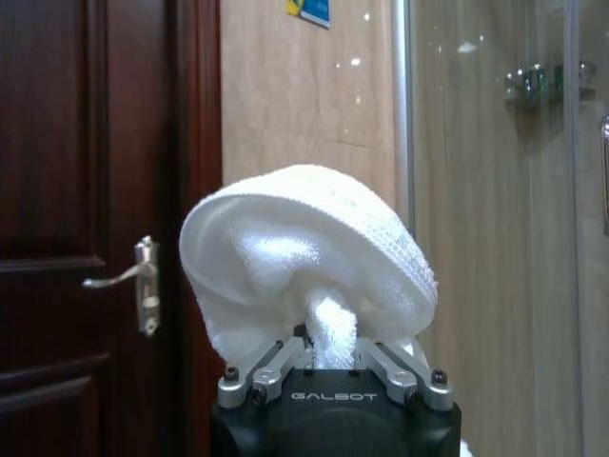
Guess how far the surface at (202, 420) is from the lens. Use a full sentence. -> The surface at (202, 420) sits 58.4 centimeters from the camera.
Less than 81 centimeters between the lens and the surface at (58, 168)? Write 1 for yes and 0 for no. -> 1
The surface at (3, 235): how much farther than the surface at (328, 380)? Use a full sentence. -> The surface at (3, 235) is more remote from the camera than the surface at (328, 380) by 39.0 centimeters.
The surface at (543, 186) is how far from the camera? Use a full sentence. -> The distance between the camera and the surface at (543, 186) comes out to 60.8 centimeters.
